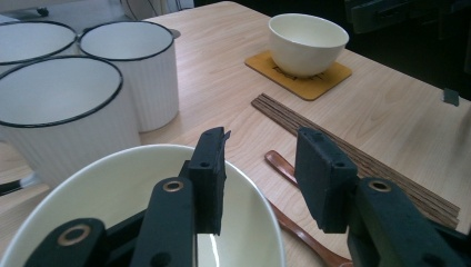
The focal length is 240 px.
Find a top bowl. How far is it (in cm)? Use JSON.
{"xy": [300, 35], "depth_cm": 41.5}
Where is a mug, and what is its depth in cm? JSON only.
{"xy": [134, 43], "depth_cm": 27.2}
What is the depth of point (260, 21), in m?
0.544
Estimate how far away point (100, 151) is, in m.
0.179
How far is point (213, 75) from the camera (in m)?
0.373
